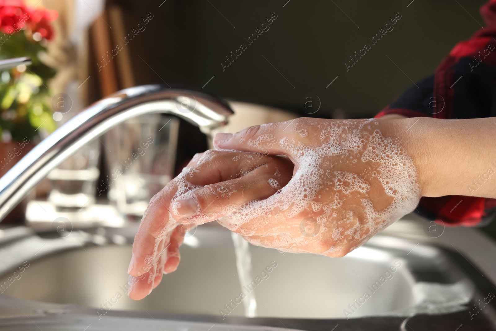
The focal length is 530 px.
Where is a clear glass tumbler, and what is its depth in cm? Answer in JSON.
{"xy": [139, 161], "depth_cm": 58.3}
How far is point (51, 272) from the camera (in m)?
0.43
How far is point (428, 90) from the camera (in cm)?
36.4
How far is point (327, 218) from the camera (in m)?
0.26
